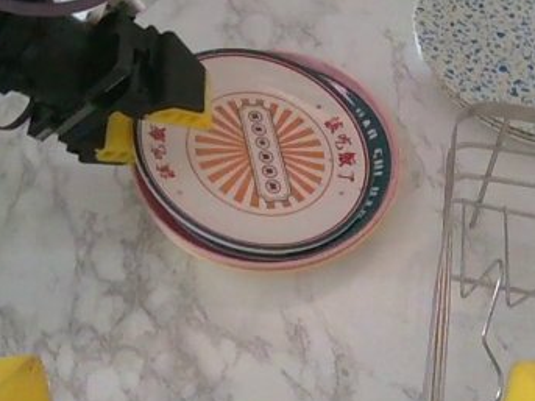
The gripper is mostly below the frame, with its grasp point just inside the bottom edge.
The orange emblem at column 267, row 149 within 600 millimeters of the fingers' ends? Format: JSON
=> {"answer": true}
